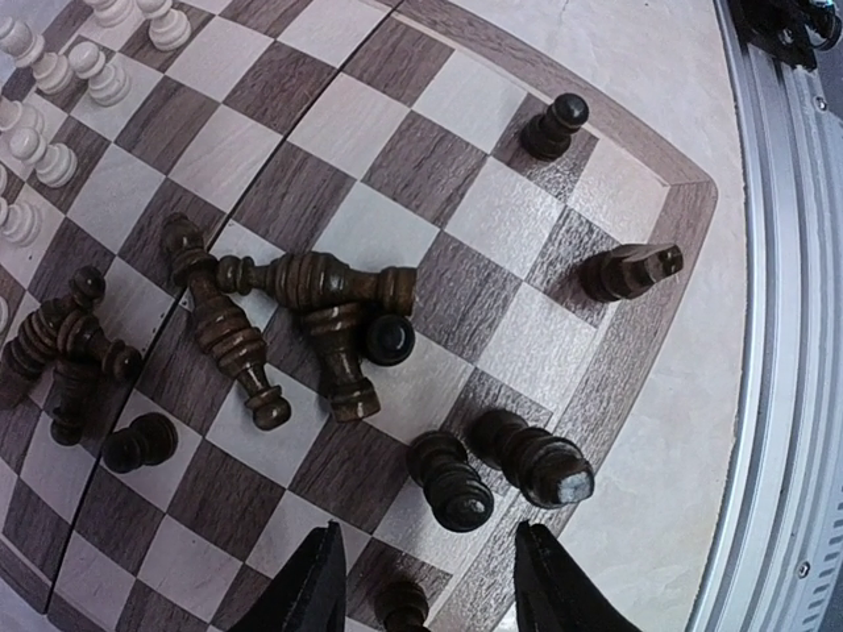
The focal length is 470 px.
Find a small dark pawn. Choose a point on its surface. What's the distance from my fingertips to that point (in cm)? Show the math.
Where the fingertips would meet: at (429, 547), depth ≈ 9.4 cm
Small dark pawn: at (461, 500), depth ≈ 9.2 cm
Ahead = object depth - fingertip depth = 9.2 - 9.4 = -0.2 cm
Right of the fingertips ≈ 0.7 cm
Down from the fingertips ≈ -1.2 cm
Straight-line distance = √(ahead² + right² + down²) = √((-0.2)² + 0.7² + (-1.2)²) = 1.4 cm
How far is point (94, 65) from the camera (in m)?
0.11
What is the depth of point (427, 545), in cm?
13.4
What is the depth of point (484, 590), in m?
0.14
